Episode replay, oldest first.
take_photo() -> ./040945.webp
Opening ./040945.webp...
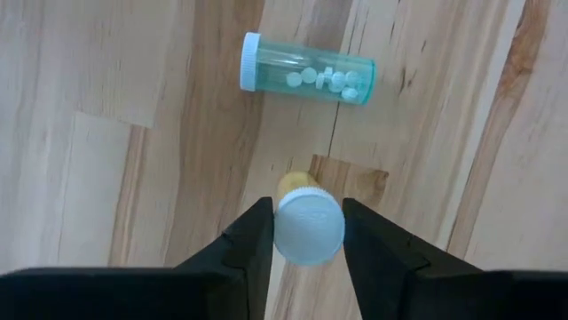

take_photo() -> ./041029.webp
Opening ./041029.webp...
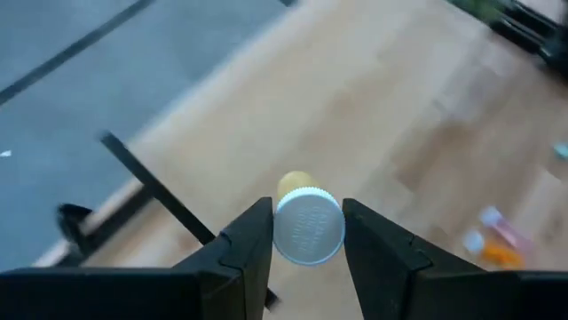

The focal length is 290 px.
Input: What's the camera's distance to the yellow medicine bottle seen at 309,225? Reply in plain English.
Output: Depth: 9.8cm.
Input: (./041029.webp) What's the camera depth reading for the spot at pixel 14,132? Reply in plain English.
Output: About 134.2cm from the camera.
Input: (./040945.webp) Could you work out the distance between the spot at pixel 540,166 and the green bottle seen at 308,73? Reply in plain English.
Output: Best guess: 15.1cm.
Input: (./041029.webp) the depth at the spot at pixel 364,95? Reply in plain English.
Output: Estimated at 30.9cm.
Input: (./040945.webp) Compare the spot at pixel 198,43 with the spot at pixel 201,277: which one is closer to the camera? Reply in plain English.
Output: Should be the spot at pixel 201,277.
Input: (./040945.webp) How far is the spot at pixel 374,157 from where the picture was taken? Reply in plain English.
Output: Estimated at 17.0cm.
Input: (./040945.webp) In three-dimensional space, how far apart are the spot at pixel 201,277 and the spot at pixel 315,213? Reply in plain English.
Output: Best guess: 6.5cm.
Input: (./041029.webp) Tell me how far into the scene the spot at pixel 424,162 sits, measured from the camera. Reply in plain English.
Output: It's about 44.4cm away.
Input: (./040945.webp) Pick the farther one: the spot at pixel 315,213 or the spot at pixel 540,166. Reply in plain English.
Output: The spot at pixel 540,166 is the more distant one.
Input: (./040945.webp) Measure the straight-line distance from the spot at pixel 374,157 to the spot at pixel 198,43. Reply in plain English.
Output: Best guess: 12.0cm.
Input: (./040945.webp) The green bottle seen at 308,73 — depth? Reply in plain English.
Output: 15.1cm.
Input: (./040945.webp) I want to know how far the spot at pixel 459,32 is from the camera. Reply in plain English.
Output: 16.0cm, roughly.
